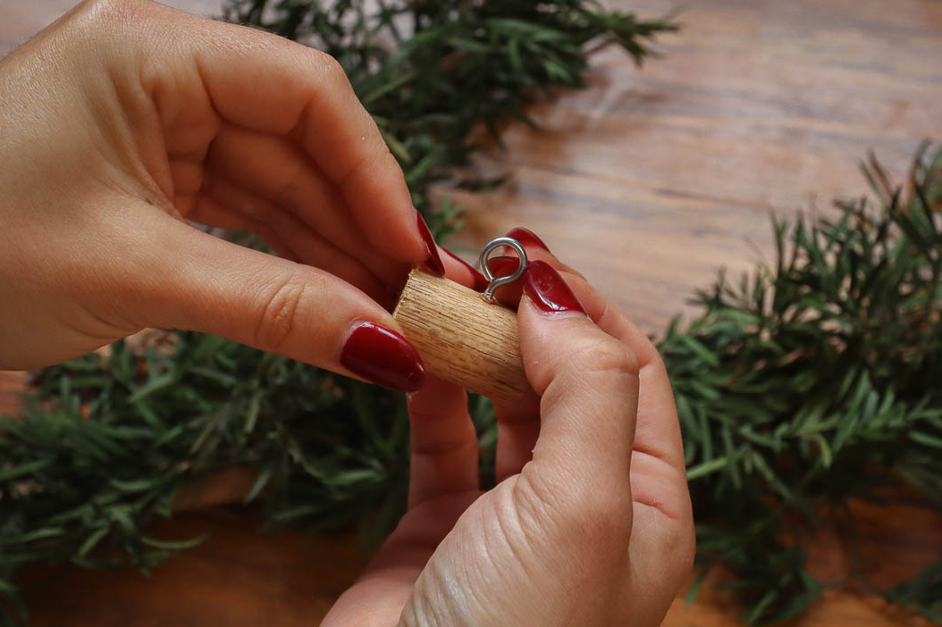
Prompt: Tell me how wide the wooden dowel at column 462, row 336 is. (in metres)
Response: About 0.017 metres, judging by the image.

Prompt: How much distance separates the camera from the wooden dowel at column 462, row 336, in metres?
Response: Around 0.206 metres.

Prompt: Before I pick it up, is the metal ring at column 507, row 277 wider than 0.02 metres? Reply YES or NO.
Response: NO

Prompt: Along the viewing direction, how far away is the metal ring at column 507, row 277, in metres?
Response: Around 0.215 metres.

